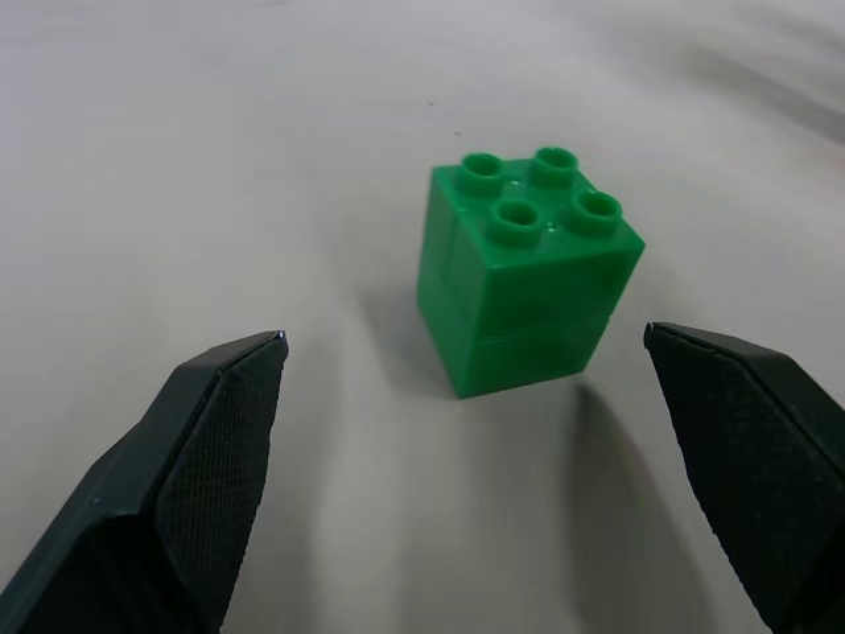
### width check, the green cube vs 0.039 meters: is it wider
Reply YES or NO.
YES

